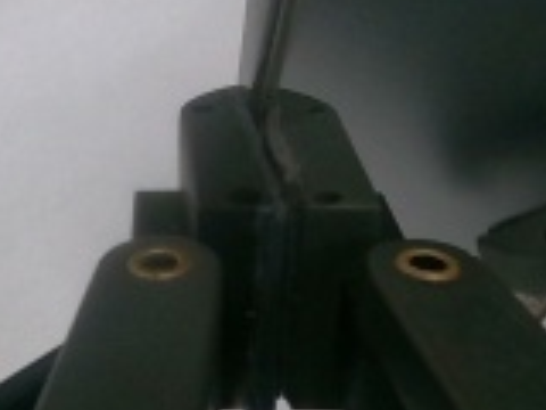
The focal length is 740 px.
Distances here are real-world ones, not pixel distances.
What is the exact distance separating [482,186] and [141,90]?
142 mm

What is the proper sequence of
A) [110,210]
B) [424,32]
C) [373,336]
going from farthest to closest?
[110,210], [424,32], [373,336]

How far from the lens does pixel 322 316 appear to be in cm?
9.0

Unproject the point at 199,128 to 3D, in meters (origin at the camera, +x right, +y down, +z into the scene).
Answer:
(-0.011, -0.011, 0.109)

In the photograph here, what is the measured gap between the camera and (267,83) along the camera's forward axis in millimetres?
116

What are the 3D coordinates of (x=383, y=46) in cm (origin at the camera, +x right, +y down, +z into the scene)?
(1.8, -2.7, 12.8)

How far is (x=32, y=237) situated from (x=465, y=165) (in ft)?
0.43

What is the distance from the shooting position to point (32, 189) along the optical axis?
22.6 cm

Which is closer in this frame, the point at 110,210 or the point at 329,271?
the point at 329,271

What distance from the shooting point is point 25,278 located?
210 millimetres

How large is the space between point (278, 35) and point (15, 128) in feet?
0.50

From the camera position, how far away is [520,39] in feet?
0.42

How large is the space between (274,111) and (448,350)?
2.16 inches

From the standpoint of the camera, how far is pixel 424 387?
6.7cm

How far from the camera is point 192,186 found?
3.74 inches

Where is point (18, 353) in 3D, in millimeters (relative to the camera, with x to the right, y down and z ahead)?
(-70, 41, 198)

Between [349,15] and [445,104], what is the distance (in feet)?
0.09

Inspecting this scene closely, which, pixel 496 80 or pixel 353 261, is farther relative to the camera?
pixel 496 80

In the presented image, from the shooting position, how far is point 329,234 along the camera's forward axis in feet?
0.29

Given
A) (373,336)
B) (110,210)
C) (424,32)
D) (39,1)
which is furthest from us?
(39,1)

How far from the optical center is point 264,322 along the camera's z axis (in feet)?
0.30

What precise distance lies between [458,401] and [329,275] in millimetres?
29

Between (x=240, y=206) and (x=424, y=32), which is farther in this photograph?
(x=424, y=32)
